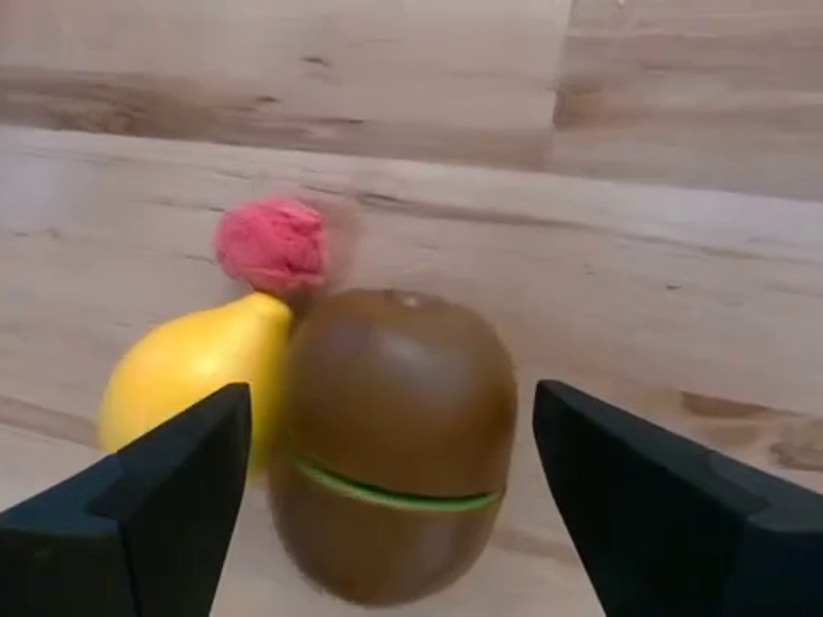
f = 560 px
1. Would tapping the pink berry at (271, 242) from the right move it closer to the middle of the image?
no
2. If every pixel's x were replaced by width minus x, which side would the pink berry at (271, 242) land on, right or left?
right
